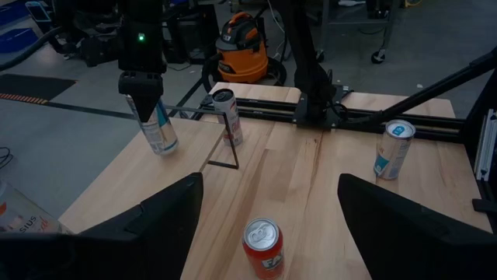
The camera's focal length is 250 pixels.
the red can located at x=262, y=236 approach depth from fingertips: 8.5 in
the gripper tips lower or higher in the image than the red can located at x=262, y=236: higher
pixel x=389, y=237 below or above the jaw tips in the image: below
